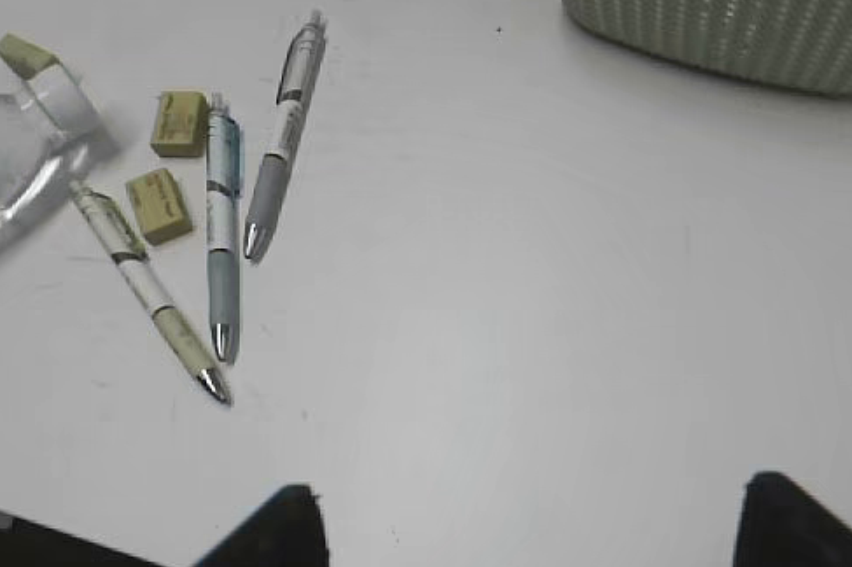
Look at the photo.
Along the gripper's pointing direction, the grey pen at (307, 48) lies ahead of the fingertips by 15 inches.
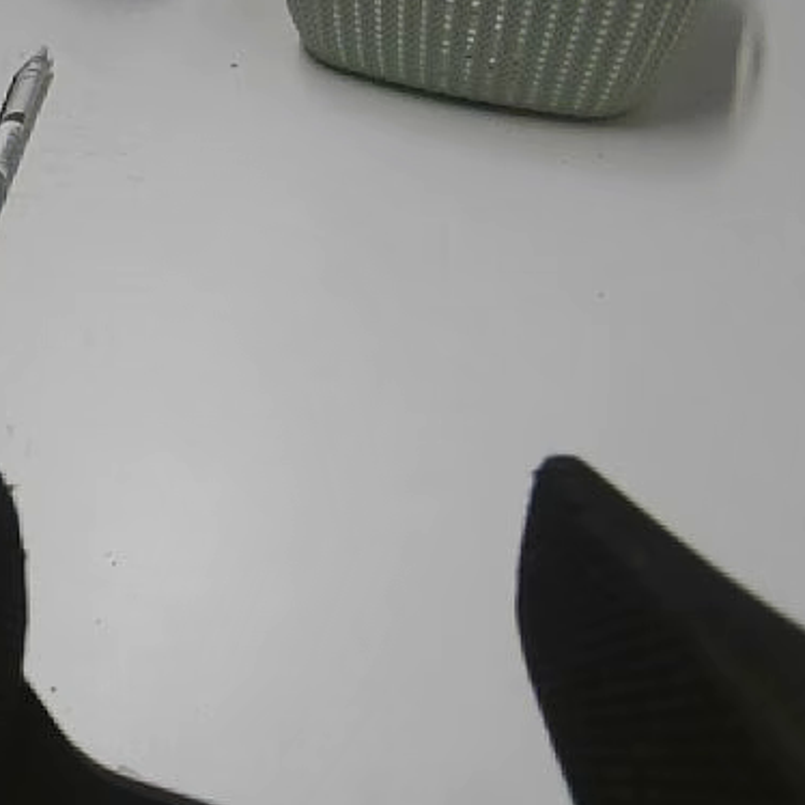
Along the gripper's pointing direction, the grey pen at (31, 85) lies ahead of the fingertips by 16 inches.
